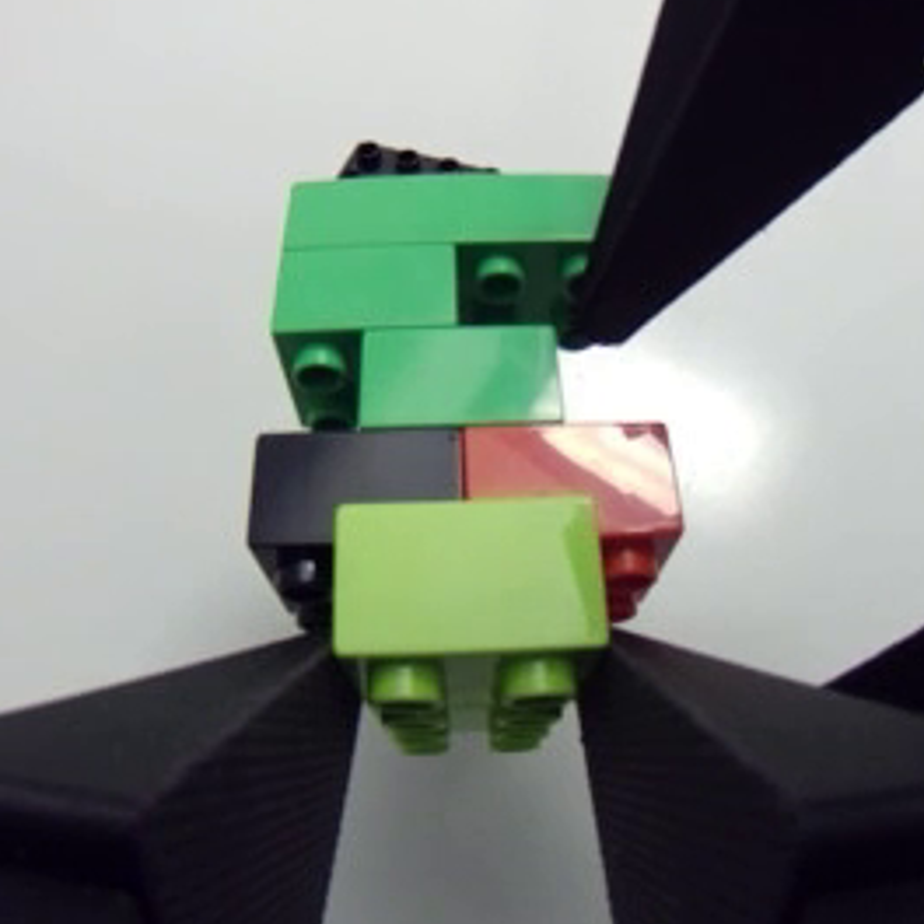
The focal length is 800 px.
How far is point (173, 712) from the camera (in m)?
0.06
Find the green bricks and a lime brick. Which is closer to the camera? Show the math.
Green bricks: pixel (432, 260), depth ~ 13.6 cm
Lime brick: pixel (474, 586), depth ~ 9.1 cm
Comparison: 9.1 < 13.6
Answer: lime brick
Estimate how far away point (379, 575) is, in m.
0.09
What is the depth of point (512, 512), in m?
0.10
